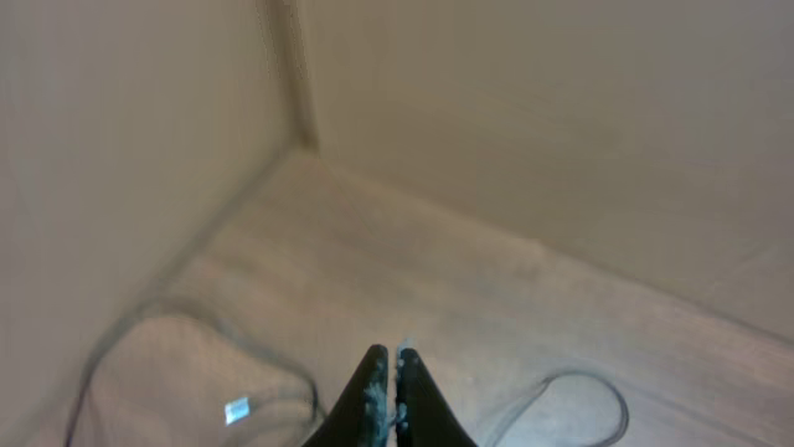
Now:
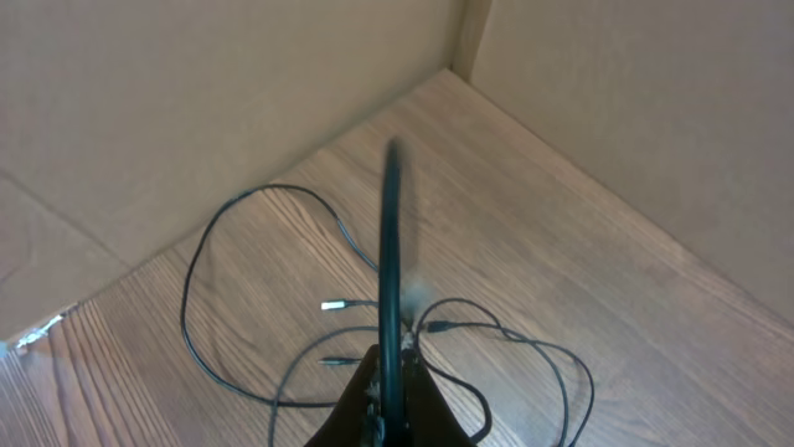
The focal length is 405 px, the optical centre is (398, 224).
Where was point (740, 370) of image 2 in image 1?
[611, 334]
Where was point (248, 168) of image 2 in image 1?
[115, 304]
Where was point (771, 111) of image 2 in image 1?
[543, 124]
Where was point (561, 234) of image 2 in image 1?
[435, 266]
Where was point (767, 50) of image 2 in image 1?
[518, 82]
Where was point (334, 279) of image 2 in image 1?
[231, 384]
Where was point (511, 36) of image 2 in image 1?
[337, 108]
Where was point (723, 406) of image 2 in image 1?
[606, 371]
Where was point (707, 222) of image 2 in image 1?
[546, 218]
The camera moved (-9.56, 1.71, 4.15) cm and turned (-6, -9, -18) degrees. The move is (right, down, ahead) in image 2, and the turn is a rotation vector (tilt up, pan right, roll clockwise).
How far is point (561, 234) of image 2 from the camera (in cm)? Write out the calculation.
Match in image 1: (435, 266)
Lens distortion: small
Corrected for the turn = (435, 266) rotated by (6, 9, 18) degrees = (491, 244)
Shift in x = 491 − 561 = -70 px
Pixels from centre = 491 − 398 = 93 px
Depth = (focal length × move right − pixels from centre × move ahead) ÷ shift = (405 × (-9.56) − 93 × 4.15) ÷ (-70) = (-3871.8 − 385.95) ÷ (-70) = -4257.75 ÷ (-70) = 60.8 cm
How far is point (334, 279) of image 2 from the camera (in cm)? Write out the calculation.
Match in image 1: (231, 384)
Lens distortion: small
Corrected for the turn = (231, 384) rotated by (6, 9, 18) degrees = (273, 286)
Shift in x = 273 − 334 = -61 px
Pixels from centre = 273 − 398 = -125 px
Depth = (focal length × move right − pixels from centre × move ahead) ÷ shift = (405 × (-9.56) − (-125) × 4.15) ÷ (-61) = (-3871.8 − (-518.75)) ÷ (-61) = -3353.05 ÷ (-61) = 55.0 cm
